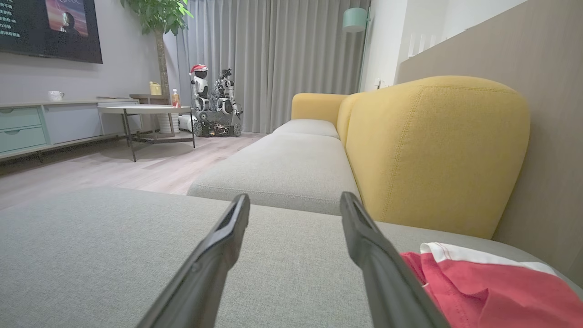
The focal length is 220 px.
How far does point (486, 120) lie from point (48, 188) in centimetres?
217.9

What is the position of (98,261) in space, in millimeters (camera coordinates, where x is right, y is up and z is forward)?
(-264, -108, 298)

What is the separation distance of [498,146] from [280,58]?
3.60 metres

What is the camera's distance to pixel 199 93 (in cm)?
349.0

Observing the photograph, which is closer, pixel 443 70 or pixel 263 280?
pixel 263 280

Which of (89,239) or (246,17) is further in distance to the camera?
(246,17)

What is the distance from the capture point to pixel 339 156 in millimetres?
1065

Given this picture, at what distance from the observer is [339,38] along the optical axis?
10.840ft

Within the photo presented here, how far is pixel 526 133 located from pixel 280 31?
371.2cm

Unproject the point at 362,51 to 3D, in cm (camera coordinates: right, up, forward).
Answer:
(104.9, 194.7, 331.1)

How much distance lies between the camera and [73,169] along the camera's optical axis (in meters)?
1.70

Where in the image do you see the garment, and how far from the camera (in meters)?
[492, 291], 0.166 meters

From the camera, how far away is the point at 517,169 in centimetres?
49.2

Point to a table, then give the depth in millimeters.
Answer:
[145, 111], 1963 millimeters

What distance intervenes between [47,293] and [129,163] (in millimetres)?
2019

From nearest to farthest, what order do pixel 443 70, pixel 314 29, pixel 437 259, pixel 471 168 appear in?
pixel 437 259, pixel 471 168, pixel 443 70, pixel 314 29

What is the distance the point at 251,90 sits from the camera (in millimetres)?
3701

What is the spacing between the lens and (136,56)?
2.82m

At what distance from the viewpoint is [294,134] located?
152.7cm
